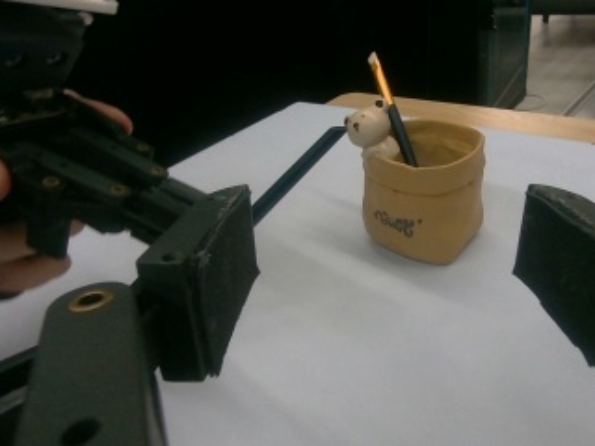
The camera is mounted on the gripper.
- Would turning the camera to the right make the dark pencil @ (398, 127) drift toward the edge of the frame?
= no
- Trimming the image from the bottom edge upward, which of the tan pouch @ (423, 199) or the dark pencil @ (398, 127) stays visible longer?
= the dark pencil
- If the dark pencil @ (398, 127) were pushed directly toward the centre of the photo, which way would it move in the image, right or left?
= left
